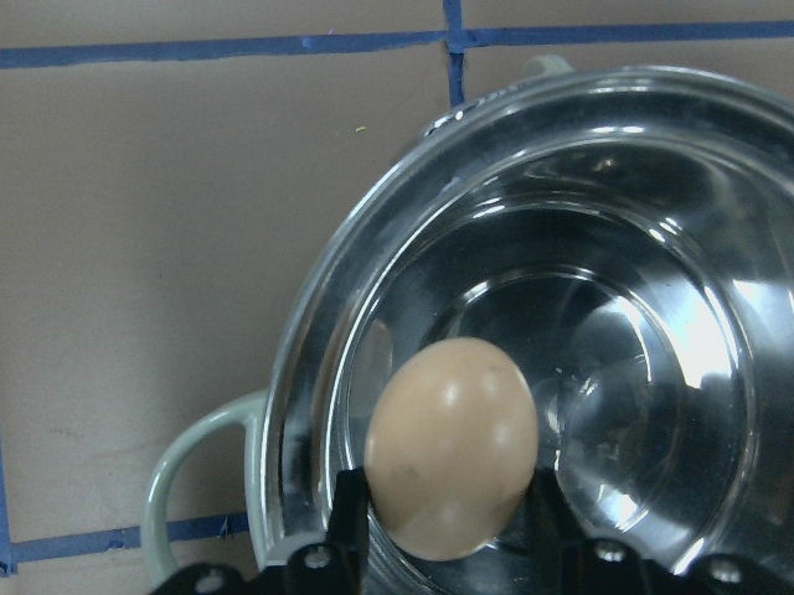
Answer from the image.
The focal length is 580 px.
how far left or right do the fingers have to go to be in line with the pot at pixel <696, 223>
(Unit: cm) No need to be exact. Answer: Right 11 centimetres
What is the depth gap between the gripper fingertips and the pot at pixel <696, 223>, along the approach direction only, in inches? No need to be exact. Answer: 4 inches
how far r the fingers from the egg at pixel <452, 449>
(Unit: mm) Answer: 28 millimetres
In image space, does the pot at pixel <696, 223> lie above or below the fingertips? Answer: Above
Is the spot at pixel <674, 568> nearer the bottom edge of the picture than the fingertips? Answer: Yes
